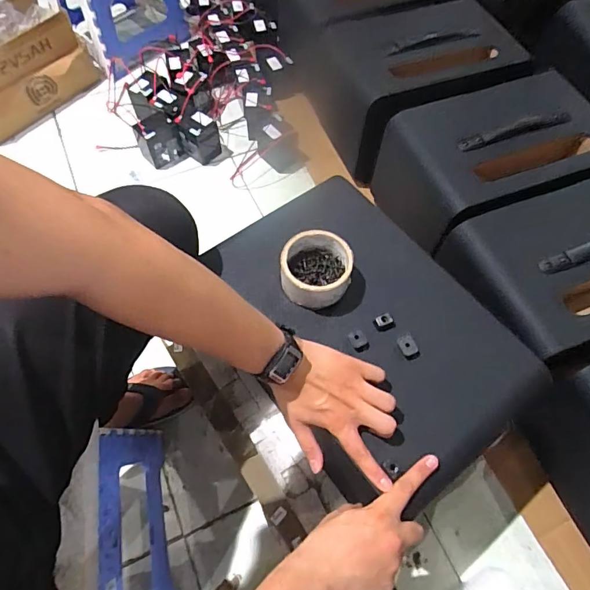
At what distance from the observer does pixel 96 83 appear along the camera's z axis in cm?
129.0

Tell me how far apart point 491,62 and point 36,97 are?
45.82 inches

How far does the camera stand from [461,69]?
990 millimetres

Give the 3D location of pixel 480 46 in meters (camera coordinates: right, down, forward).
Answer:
(0.422, -0.568, 0.988)

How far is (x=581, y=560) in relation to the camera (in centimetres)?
74.1

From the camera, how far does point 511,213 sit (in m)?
0.771

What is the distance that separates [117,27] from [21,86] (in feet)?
1.475

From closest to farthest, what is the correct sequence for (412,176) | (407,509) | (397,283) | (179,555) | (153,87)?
1. (407,509)
2. (397,283)
3. (179,555)
4. (412,176)
5. (153,87)

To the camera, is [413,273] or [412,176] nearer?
[413,273]

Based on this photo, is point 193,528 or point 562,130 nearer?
point 193,528

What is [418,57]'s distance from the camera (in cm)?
98.2

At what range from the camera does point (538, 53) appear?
1.011m

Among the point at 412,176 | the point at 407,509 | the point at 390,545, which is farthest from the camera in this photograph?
the point at 412,176

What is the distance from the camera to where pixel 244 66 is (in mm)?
1211

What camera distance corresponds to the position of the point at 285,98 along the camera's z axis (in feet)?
4.092

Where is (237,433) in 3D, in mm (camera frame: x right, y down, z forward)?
(-96, 232, 725)

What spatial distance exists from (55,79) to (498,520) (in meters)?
1.494

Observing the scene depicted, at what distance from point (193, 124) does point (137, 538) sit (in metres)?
0.907

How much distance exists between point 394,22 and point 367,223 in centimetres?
76.0

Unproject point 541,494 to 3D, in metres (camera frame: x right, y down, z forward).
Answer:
(0.445, 0.361, 0.783)

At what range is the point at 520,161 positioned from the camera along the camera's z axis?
84.2 cm

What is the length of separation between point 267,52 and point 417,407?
42.41 inches

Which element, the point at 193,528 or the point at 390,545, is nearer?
the point at 390,545
